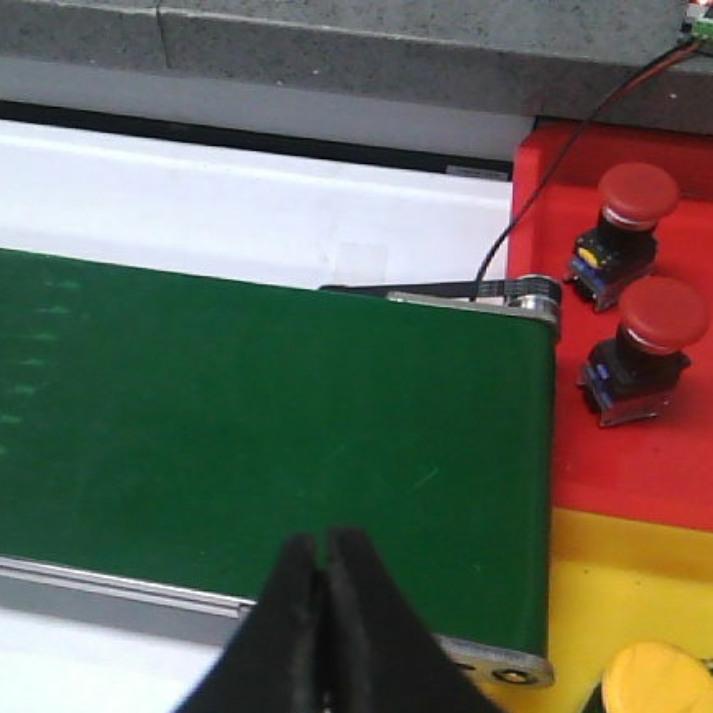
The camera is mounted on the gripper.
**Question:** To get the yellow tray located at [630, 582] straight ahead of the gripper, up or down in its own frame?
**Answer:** down

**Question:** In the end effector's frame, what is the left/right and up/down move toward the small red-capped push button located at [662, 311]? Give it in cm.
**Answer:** 14.7 centimeters right and 2.8 centimeters down

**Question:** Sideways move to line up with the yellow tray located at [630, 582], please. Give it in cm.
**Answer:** 13.6 centimeters right

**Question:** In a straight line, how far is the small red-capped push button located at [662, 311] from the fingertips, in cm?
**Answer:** around 28.9 centimeters

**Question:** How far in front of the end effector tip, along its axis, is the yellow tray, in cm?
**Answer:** around 21.4 centimeters

